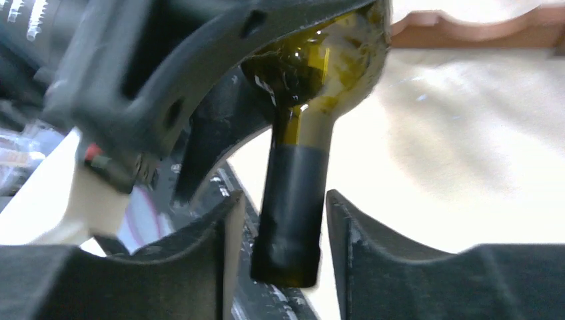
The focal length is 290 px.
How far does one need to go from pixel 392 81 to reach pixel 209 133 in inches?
9.12

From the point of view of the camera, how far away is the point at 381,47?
0.126 meters

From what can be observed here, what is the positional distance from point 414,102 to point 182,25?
0.279 meters

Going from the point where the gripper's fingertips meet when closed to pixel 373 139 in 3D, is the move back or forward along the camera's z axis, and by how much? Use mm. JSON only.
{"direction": "forward", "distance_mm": 166}

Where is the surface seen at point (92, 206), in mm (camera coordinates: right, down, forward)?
(-68, 14, 100)

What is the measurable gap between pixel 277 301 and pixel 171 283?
1.023 feet

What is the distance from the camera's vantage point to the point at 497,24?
0.826 feet

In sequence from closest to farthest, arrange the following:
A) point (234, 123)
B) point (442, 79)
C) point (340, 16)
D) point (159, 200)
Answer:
point (340, 16)
point (234, 123)
point (442, 79)
point (159, 200)

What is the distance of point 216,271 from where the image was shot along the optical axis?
3.39 inches

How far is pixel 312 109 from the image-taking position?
0.125 metres

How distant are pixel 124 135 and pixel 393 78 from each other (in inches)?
12.08

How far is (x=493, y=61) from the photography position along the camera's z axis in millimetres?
271

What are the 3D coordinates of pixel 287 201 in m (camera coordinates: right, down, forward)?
(0.000, 0.015, 0.120)

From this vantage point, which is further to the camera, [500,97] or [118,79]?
[500,97]

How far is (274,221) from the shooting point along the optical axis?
0.393 ft

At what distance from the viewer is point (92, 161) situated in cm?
9.3

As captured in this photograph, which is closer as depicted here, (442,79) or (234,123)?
(234,123)

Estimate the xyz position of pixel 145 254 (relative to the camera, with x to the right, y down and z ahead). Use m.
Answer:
(-0.033, 0.021, 0.067)

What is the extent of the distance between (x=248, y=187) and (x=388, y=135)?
18.9cm

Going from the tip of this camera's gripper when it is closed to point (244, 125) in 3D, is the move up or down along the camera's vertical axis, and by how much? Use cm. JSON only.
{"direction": "up", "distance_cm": 3.8}

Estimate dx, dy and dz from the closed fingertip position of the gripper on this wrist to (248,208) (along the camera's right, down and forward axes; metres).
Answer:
(-0.049, 0.041, 0.226)

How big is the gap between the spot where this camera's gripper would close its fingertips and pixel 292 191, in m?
0.030

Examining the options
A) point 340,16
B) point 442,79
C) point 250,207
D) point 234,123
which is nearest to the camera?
point 340,16

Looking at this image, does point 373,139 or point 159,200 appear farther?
point 159,200

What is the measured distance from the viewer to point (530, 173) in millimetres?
247

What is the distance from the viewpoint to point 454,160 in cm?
27.6

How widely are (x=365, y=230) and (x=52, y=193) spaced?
9.8 centimetres
